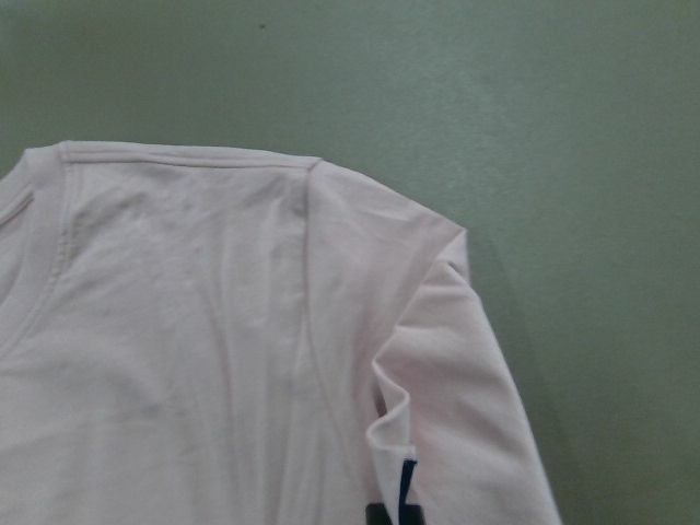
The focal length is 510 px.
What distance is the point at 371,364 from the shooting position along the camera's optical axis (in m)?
0.199

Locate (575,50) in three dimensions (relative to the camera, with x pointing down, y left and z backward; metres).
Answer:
(-0.095, -0.102, -0.229)

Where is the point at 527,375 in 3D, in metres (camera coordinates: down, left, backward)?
(0.044, -0.067, -0.193)

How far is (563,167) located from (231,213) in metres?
0.148

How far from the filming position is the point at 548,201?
0.693 feet

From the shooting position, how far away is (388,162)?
22.9 cm

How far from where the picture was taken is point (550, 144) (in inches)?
8.58

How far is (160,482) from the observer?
0.203m

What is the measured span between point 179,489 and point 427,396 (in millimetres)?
105

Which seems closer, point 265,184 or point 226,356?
point 226,356

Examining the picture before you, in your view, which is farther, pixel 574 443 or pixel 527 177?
pixel 527 177

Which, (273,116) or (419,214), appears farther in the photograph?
(273,116)

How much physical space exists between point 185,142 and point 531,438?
0.201 metres

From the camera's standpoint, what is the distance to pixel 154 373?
21.6cm

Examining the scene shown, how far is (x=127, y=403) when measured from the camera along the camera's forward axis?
0.214 meters

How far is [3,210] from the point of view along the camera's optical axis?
0.255 m

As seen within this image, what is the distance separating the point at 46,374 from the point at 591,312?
0.762ft

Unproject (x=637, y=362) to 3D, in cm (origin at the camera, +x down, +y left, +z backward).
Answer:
(3.8, -10.6, -18.8)

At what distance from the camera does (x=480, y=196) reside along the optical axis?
217 mm

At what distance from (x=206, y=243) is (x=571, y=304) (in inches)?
6.21

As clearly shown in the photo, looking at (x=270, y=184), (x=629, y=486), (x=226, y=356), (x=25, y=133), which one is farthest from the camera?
(x=25, y=133)

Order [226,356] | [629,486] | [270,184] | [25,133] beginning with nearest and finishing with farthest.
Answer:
[629,486]
[226,356]
[270,184]
[25,133]

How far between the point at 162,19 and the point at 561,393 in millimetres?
270
